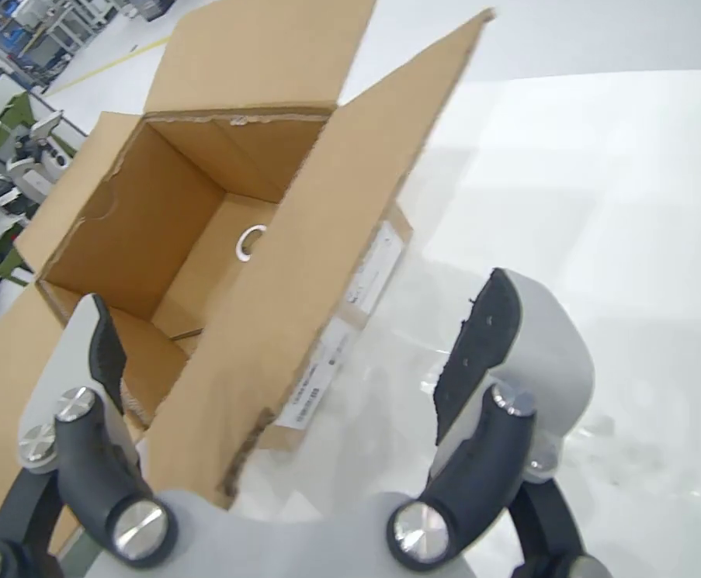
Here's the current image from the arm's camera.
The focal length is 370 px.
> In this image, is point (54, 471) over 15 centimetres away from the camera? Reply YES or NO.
NO
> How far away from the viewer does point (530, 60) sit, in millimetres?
It's about 1171 millimetres away.
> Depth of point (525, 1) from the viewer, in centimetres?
127.0 centimetres or so.
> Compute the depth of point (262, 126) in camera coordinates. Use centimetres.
28.9 centimetres, roughly.
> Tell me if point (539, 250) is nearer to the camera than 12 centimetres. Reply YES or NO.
NO
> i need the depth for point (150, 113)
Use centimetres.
It's 38.6 centimetres away.
